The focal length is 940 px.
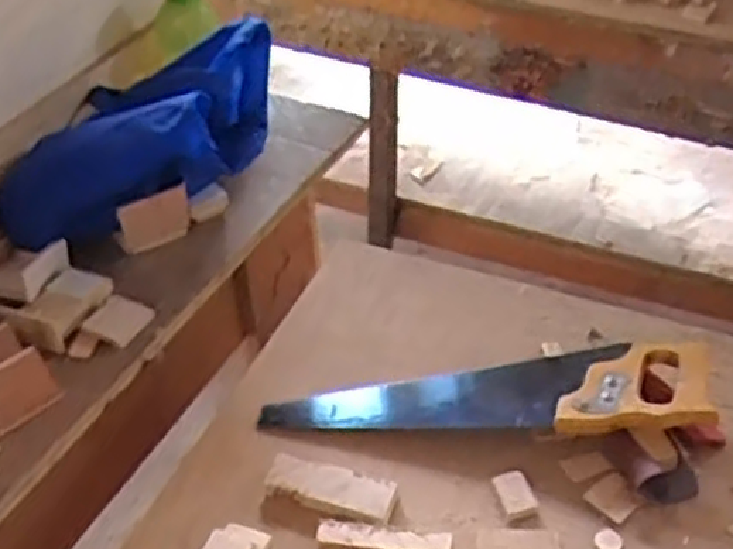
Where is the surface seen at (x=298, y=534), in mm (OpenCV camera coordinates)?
(-54, 210, 771)

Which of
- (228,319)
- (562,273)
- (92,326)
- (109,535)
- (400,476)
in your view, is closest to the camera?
(400,476)

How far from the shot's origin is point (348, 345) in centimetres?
91.4

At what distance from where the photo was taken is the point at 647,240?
2.181 metres

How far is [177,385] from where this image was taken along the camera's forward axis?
1075 millimetres

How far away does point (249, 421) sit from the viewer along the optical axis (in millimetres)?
857

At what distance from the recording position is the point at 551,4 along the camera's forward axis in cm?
150.3

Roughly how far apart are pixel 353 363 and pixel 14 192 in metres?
0.386

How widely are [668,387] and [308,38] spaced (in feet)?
3.657

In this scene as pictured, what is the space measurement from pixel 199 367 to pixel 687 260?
140.8 cm

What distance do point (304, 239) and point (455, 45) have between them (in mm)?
555

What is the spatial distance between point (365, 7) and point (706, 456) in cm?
107.7

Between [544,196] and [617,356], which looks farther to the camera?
[544,196]

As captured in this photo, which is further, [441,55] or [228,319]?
[441,55]

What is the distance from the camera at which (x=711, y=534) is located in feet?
2.473

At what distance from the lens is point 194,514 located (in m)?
0.798

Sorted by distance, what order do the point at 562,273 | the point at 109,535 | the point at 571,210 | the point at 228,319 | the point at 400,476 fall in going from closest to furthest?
1. the point at 400,476
2. the point at 228,319
3. the point at 109,535
4. the point at 562,273
5. the point at 571,210

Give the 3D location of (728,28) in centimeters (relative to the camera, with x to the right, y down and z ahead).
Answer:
(55.7, -37.9, 141.7)

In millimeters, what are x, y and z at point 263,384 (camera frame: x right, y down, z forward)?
(-95, 102, 887)

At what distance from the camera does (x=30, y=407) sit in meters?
0.840

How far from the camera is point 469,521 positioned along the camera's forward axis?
772 millimetres

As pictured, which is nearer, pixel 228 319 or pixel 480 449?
pixel 480 449
